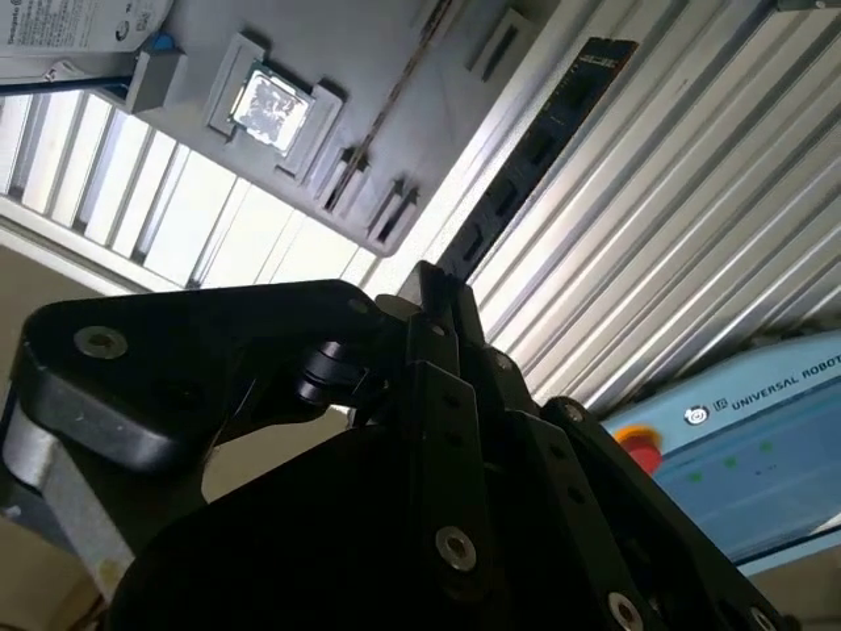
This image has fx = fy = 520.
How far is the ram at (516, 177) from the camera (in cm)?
13.6
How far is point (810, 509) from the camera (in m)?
0.416
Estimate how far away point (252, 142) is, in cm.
30.0
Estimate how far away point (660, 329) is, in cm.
37.6
